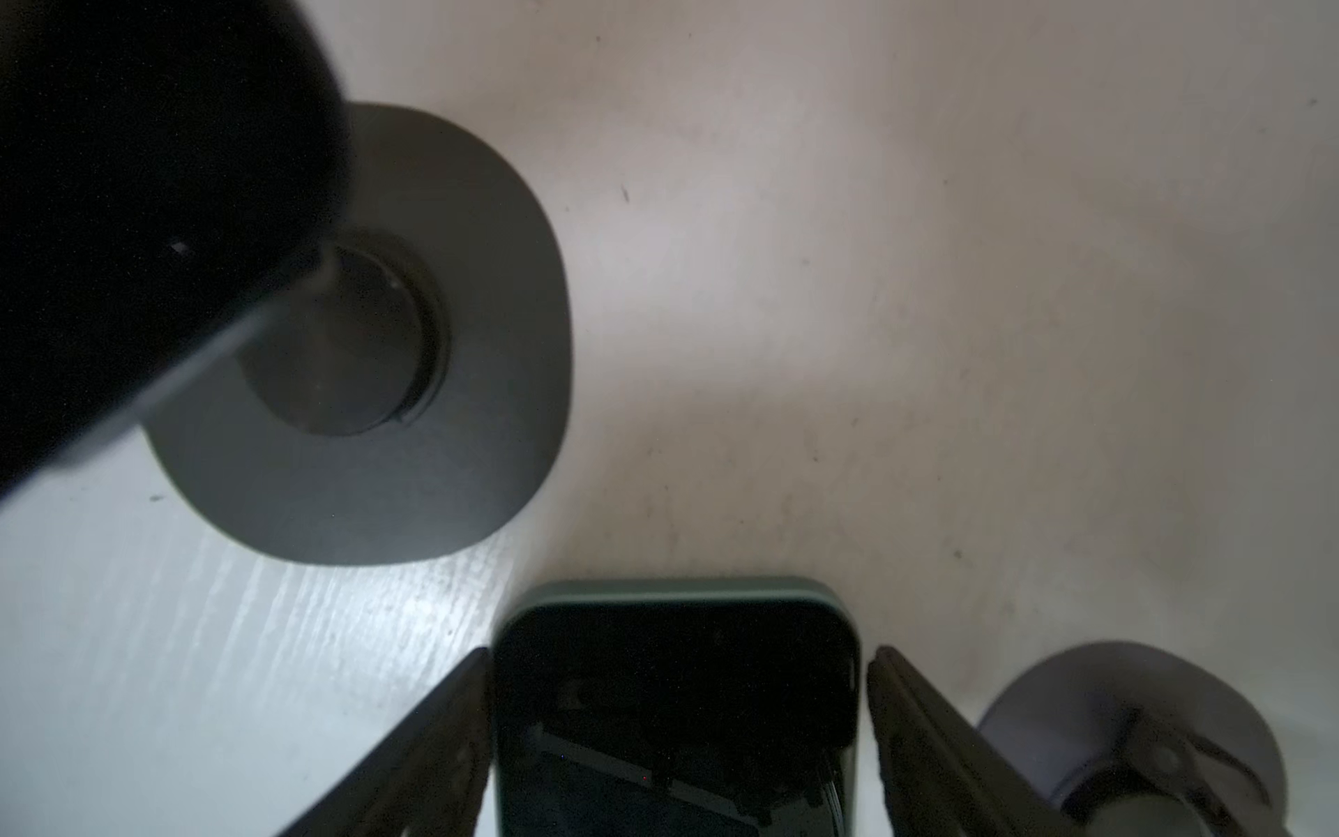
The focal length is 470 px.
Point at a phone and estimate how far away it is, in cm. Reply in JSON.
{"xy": [676, 695], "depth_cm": 9.3}
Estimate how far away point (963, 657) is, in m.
0.103
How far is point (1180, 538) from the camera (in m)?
0.104
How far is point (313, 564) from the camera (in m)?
0.092
